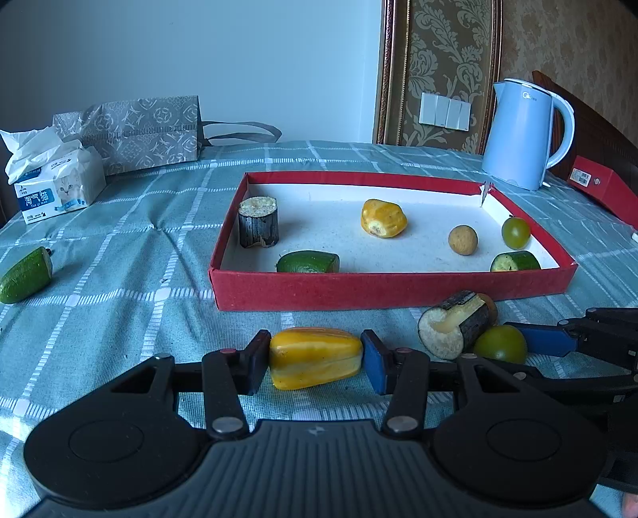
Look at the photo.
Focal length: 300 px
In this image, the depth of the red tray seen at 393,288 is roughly 184 millimetres.
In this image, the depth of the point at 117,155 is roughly 397 millimetres.
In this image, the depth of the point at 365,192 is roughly 340 millimetres.
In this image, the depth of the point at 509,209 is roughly 308 millimetres.
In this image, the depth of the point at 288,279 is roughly 174 millimetres.
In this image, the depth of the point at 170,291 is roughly 201 millimetres.
